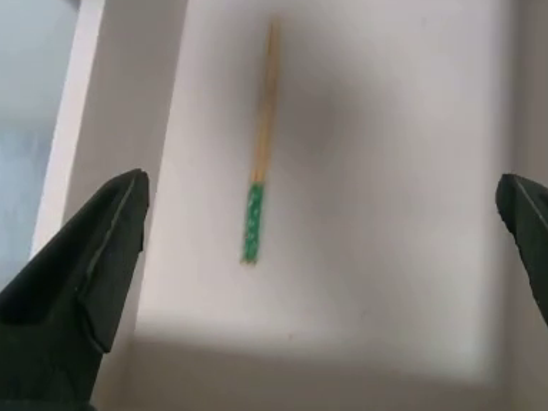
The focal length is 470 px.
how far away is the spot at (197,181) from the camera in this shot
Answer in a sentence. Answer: It's roughly 457 mm from the lens.
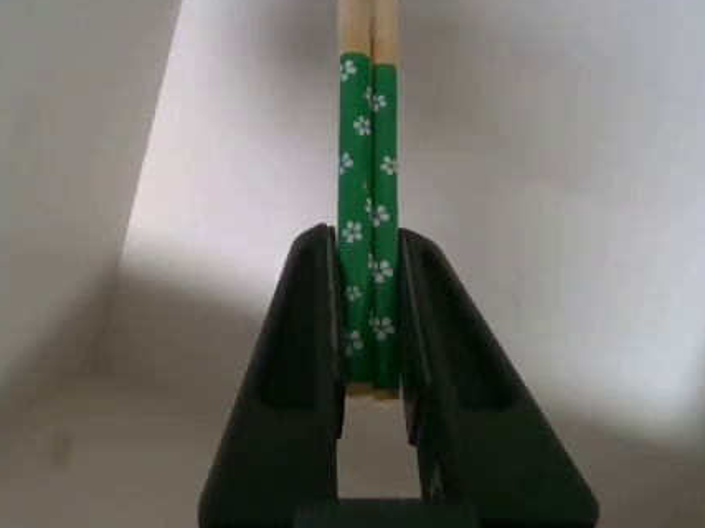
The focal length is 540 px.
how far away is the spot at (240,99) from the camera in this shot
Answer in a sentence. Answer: It's roughly 277 mm from the lens.
